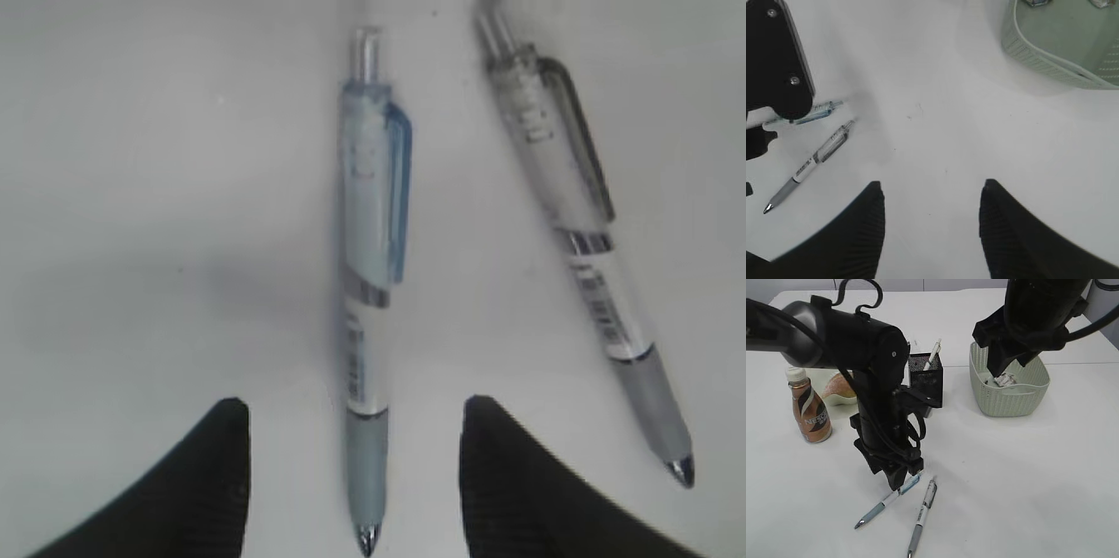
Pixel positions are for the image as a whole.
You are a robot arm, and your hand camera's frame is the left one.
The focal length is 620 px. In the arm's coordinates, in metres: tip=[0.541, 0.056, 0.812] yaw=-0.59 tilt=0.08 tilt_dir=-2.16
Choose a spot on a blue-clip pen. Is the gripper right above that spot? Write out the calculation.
Blue-clip pen: pixel (366, 282)
Spot straight below the gripper: (354, 339)
Error right in the picture ≈ 0.002 m
Error up in the picture ≈ 0.016 m
Picture right, in the arm's axes = (cos(yaw), sin(yaw)) = (cos(-0.59), sin(-0.59)) = (0.831, -0.556)
Picture up, in the arm's axes = (-sin(yaw), cos(yaw)) = (0.556, 0.831)
Move = error right × picture right + error up × picture up = 0.002 × (0.831, -0.556) + 0.016 × (0.556, 0.831) = (0.011, 0.012) m
New position = tip + move = (0.541, 0.056) + (0.011, 0.012) = (0.552, 0.068) m
Distance to move = √(0.011² + 0.012²) = 0.016 m
Lined up (within 0.02 m)? 0.016 < 0.02, so yes
